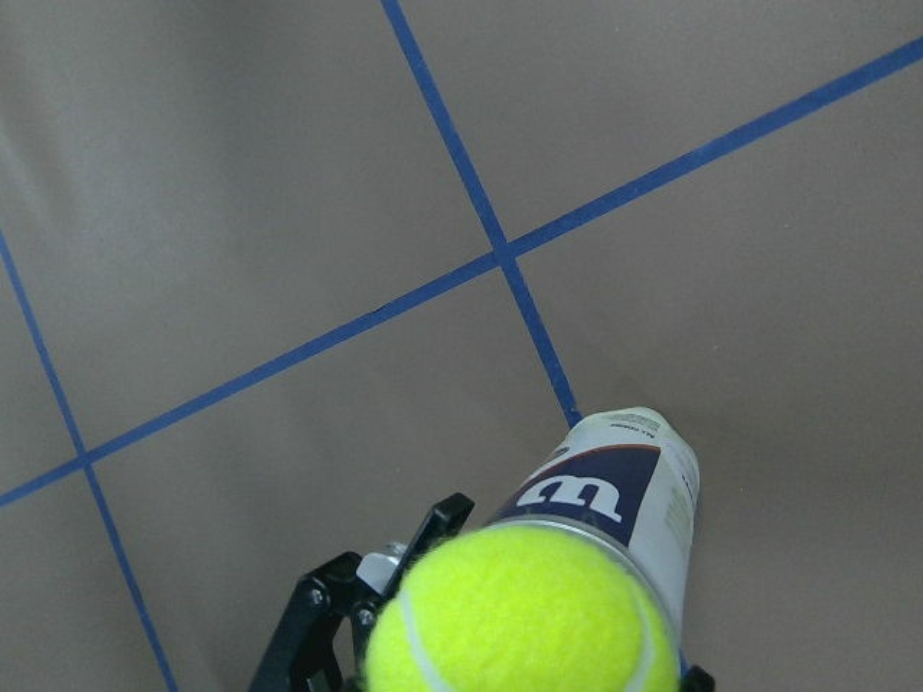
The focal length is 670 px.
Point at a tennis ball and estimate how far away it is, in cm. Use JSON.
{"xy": [514, 606], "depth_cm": 13.8}
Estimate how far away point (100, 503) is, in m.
0.550
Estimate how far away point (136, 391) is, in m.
0.524
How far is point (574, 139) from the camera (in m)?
0.385
